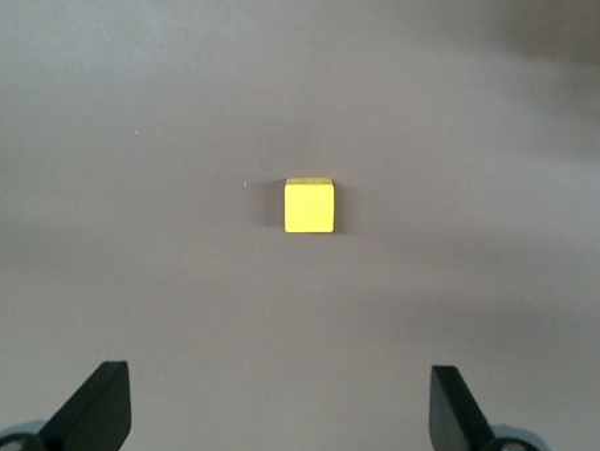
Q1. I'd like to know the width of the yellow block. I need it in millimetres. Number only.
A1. 50

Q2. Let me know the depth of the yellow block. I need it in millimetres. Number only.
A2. 519

